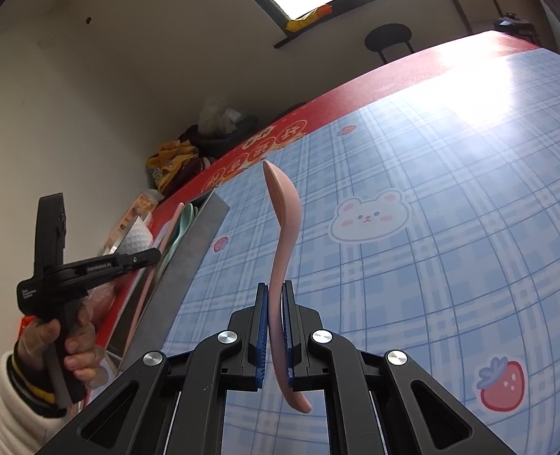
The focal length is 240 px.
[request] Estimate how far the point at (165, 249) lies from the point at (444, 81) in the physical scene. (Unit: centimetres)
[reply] ~47.0 centimetres
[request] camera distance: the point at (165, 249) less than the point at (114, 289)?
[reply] Yes
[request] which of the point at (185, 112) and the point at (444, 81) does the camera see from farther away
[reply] The point at (185, 112)
